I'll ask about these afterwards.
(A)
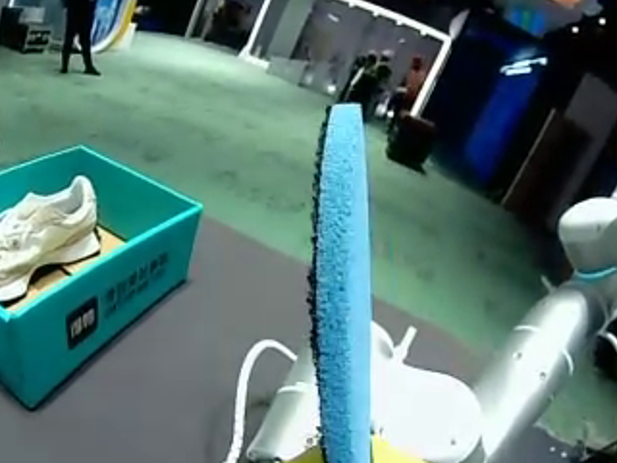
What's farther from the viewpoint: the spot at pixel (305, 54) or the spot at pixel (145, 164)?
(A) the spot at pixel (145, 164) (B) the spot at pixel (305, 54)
B

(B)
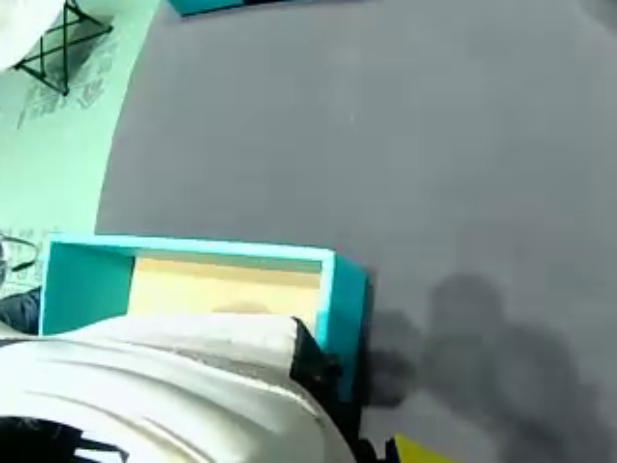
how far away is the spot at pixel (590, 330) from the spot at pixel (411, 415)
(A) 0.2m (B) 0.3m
A

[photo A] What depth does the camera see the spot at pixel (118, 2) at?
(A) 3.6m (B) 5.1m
B

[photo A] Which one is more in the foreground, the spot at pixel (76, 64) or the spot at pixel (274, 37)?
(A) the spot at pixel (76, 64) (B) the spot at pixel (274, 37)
A

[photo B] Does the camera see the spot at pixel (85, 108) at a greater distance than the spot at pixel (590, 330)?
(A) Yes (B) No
A

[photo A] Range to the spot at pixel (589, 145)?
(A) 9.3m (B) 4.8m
B

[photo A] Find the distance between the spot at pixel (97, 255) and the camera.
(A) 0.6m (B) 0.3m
A

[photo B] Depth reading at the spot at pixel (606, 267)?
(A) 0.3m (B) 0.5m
A

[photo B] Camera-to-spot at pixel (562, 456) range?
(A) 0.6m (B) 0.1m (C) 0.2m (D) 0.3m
D

